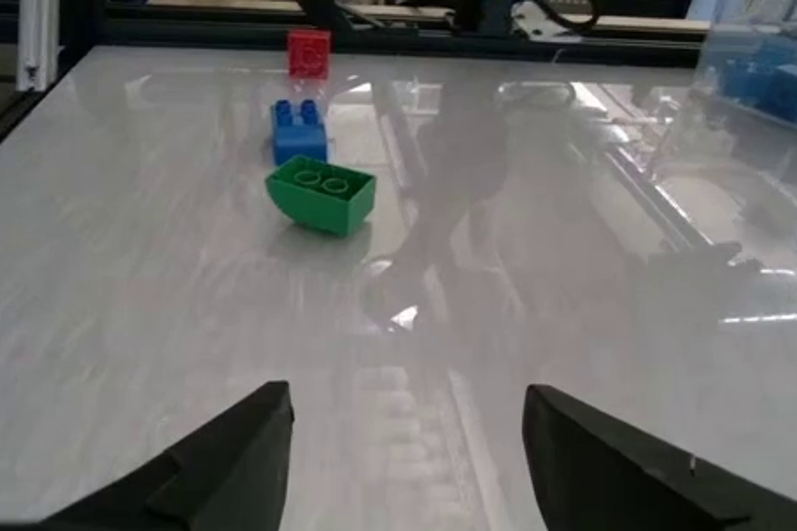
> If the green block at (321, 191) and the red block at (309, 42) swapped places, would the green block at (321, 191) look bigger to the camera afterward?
No
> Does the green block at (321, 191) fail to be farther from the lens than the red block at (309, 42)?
Yes
